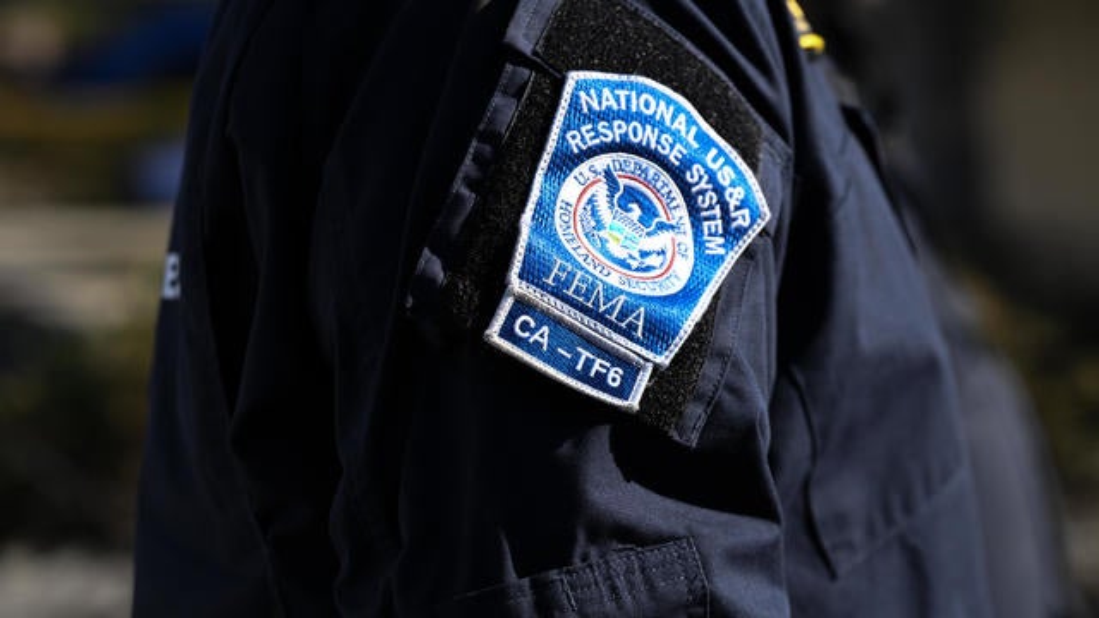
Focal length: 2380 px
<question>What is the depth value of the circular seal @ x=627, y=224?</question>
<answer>~70.4 cm</answer>
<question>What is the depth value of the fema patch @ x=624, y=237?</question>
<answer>~70.3 cm</answer>
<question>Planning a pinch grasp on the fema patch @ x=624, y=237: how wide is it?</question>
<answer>~6.2 cm</answer>
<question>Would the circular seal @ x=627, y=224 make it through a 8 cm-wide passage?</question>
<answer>yep</answer>
